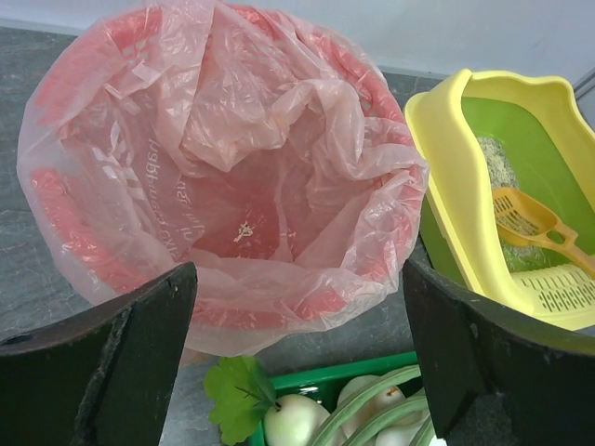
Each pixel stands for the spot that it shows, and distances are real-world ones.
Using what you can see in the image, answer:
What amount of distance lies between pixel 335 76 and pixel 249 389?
0.26m

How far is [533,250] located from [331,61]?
468 mm

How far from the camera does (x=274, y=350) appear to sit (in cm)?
39.9

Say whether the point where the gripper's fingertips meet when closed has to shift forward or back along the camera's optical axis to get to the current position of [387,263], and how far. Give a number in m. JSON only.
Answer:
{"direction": "forward", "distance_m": 0.068}

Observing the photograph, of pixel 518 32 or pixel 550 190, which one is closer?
pixel 550 190

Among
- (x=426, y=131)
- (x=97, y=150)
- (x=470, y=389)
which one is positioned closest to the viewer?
(x=470, y=389)

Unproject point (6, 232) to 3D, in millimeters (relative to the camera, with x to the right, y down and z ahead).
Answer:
(-306, 9, 372)

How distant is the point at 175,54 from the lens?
0.866ft

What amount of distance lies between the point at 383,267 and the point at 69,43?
1.757 feet

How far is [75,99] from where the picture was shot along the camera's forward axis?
215 mm

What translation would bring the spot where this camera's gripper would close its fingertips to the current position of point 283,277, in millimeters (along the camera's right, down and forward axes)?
(-11, 16, 92)

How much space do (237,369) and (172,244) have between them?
11.3 centimetres

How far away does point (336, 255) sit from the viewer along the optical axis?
0.758 feet

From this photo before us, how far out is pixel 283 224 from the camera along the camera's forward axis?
0.41 meters

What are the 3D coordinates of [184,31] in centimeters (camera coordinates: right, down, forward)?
(-8.7, -14.1, 26.4)

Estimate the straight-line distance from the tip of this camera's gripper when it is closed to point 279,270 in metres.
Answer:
0.10

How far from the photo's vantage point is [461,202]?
42.5 cm

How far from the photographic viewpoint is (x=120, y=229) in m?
0.21

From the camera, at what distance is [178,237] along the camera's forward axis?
30.9 cm

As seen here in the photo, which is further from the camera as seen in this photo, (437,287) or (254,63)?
(254,63)

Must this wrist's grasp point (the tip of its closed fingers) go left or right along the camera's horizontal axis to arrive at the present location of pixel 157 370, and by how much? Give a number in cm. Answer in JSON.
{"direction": "left", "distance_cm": 4.2}

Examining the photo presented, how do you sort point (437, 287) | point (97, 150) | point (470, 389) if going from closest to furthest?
point (470, 389) → point (437, 287) → point (97, 150)

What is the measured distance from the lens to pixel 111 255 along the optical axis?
0.600ft

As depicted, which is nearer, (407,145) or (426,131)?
(407,145)

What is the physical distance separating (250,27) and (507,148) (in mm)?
536

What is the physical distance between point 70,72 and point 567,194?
0.65 meters

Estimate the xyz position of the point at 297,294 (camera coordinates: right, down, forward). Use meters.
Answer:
(-0.003, 0.039, 0.205)
